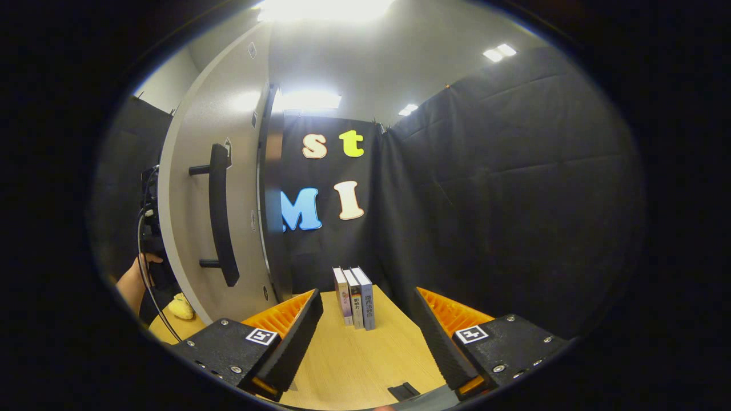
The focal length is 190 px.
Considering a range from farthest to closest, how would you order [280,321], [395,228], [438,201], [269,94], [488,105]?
1. [395,228]
2. [438,201]
3. [488,105]
4. [269,94]
5. [280,321]

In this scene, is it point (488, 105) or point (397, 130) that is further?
point (397, 130)

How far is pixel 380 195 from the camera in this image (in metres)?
1.23

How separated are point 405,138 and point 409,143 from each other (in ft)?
0.21

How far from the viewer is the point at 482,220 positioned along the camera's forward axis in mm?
634

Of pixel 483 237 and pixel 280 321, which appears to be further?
pixel 483 237

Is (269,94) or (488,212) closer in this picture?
(269,94)

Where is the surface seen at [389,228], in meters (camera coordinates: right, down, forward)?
(0.142, 0.134, 1.133)

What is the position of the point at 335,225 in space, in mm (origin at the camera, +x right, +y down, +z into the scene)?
(-196, 115, 1143)

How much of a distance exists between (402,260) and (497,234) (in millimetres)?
603

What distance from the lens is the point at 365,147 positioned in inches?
53.21

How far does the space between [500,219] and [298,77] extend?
2.80 meters

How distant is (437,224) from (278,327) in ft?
2.97

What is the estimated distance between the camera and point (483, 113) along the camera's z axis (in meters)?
0.56

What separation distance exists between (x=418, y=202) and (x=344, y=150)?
0.70 meters

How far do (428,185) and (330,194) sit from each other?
2.038 feet

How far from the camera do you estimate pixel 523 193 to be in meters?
0.46

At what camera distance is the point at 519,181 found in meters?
0.47

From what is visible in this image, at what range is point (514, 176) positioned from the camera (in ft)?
1.59

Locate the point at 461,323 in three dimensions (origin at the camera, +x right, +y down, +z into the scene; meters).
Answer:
(0.057, 0.078, 0.079)

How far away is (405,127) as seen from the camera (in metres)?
1.10

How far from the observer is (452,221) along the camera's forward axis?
796 millimetres

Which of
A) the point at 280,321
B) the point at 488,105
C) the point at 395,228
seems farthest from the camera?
the point at 395,228
